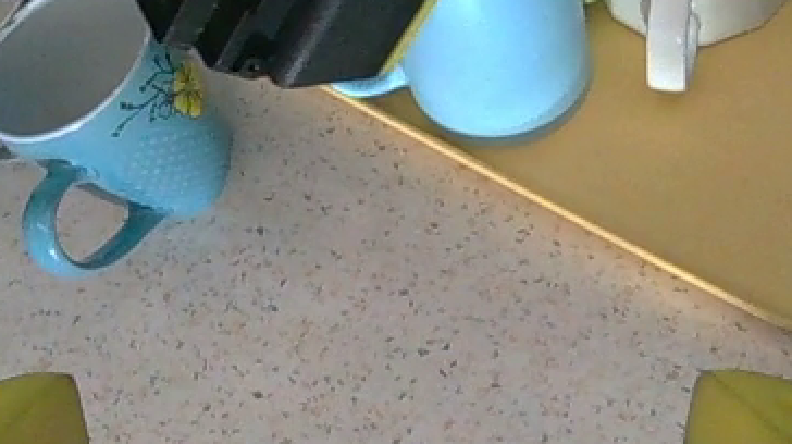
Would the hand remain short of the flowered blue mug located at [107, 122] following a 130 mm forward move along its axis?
yes

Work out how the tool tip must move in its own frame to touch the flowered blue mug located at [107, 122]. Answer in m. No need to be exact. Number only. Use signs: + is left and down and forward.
(0.10, 0.08, 0.22)

